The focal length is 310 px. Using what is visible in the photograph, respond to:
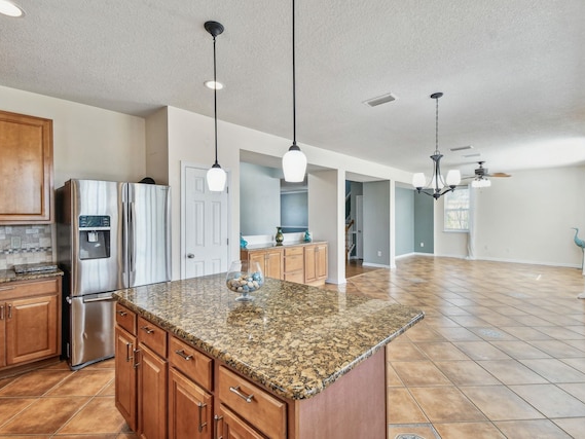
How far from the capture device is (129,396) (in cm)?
186

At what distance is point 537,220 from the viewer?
7988 mm

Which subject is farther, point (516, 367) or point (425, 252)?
point (425, 252)

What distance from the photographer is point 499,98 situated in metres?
3.15

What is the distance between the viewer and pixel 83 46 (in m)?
2.26

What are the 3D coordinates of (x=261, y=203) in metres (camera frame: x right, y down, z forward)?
(-0.72, -0.39, 7.25)

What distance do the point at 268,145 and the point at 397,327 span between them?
3651mm

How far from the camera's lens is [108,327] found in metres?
3.00

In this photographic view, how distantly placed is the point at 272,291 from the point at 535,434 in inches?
74.0

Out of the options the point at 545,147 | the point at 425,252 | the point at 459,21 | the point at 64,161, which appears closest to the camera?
the point at 459,21

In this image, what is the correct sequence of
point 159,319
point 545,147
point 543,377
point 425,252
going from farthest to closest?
point 425,252, point 545,147, point 543,377, point 159,319

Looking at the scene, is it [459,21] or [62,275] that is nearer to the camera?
[459,21]

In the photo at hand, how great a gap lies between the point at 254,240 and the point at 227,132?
2.08m

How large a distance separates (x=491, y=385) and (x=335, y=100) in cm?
296

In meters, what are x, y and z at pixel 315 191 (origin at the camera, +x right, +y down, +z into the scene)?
(0.48, -0.57, 6.30)

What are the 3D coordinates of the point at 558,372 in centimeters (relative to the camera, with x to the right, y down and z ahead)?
(231, 133, 257)

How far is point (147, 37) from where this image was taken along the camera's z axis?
2.15 metres

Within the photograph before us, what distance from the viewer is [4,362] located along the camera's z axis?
261 cm

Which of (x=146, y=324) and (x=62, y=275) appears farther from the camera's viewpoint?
(x=62, y=275)

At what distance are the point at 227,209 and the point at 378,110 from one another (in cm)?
220

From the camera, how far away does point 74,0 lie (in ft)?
5.90

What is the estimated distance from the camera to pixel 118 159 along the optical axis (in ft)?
11.9

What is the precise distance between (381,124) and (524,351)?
3.04 m
